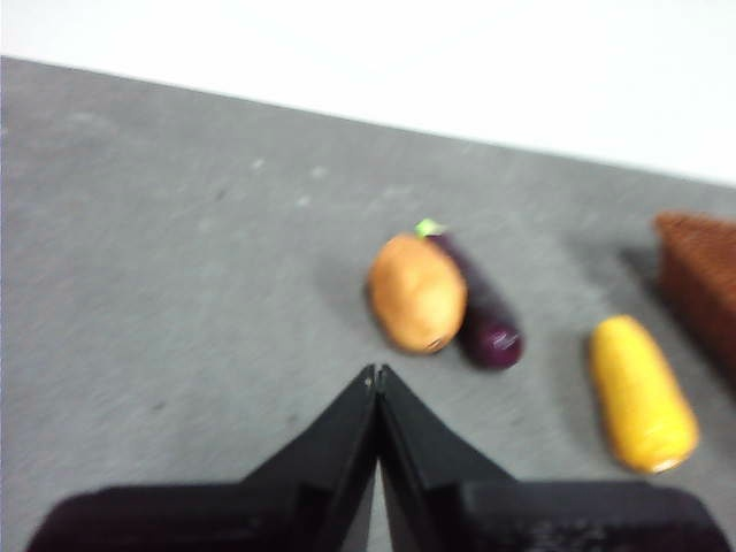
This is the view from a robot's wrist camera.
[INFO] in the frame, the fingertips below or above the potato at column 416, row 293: Below.
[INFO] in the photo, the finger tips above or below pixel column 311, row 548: Above.
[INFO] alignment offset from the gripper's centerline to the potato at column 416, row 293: Right: 0.027m and down: 0.061m.
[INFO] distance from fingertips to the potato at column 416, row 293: 0.217m.
